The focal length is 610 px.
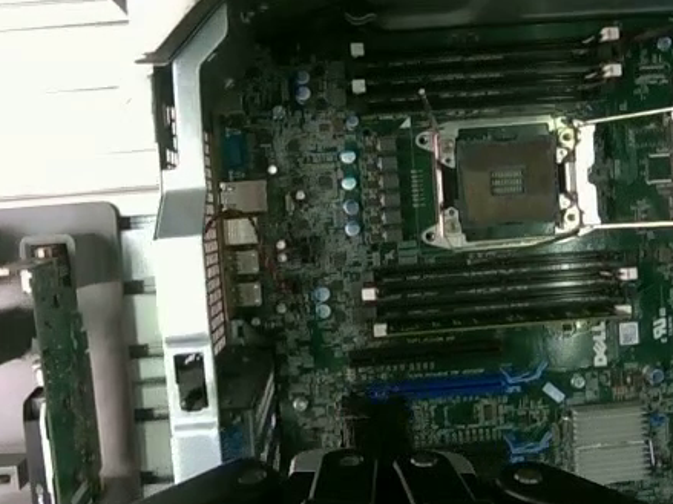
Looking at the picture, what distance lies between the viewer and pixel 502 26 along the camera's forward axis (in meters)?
0.346

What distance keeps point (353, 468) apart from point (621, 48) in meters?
0.316

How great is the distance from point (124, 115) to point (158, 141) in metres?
0.170

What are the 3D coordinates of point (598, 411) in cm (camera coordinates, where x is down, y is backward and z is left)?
(9.3, -35.0, -15.3)

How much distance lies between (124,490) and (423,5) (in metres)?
0.335

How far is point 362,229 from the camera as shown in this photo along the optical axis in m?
0.351

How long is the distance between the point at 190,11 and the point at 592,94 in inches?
9.66

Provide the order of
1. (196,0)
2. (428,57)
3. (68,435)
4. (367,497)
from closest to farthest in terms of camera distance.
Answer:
(367,497), (196,0), (68,435), (428,57)

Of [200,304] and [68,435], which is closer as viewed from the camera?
[200,304]

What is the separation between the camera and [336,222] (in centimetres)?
35.1

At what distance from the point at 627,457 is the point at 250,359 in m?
0.228

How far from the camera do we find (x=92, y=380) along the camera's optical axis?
351 millimetres

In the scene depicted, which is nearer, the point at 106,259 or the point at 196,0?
the point at 196,0

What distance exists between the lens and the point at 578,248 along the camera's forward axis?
1.158ft

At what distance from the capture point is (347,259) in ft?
1.156

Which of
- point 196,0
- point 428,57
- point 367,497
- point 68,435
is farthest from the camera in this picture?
point 428,57

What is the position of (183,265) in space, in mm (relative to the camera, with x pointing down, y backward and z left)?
(5, -202, 51)

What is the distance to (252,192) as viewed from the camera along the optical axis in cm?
32.1

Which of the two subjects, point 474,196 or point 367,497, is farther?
point 474,196

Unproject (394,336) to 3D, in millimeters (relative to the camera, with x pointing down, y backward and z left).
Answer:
(49, -353, -34)

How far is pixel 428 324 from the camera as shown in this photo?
348 millimetres

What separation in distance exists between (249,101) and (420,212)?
0.118 meters

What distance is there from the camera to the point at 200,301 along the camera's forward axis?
0.663 feet
